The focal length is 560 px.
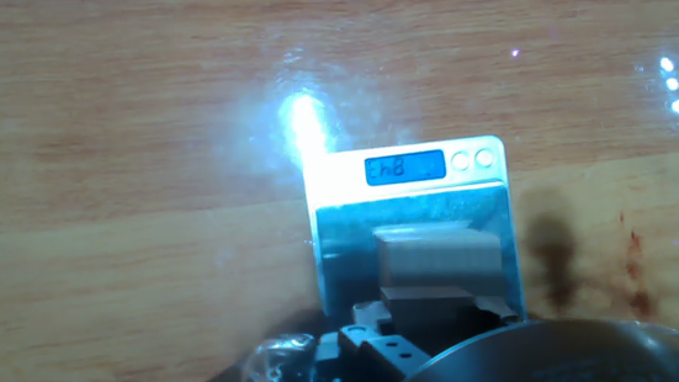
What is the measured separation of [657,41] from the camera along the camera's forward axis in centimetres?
31.0

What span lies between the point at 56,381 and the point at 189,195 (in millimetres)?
122

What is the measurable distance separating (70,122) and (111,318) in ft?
0.353

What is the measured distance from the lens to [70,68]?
299 millimetres

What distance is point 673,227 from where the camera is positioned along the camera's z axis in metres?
0.310

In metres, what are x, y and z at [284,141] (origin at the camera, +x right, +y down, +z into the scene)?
(-0.030, -0.027, 0.303)

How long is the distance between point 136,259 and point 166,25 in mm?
127

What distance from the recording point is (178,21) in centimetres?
30.1

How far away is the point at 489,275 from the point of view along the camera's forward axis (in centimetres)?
23.6

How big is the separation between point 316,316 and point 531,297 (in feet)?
0.388

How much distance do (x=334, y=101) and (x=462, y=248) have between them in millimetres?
113

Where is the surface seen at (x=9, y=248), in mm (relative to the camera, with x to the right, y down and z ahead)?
(-177, 31, 297)

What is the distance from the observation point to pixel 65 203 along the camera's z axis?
0.979ft

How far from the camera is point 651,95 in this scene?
1.016 feet

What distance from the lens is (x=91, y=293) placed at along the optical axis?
299mm

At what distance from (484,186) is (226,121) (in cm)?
14.2

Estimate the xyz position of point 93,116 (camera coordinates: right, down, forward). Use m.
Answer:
(-0.133, -0.040, 0.299)

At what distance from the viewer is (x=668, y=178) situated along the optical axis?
31.0 cm
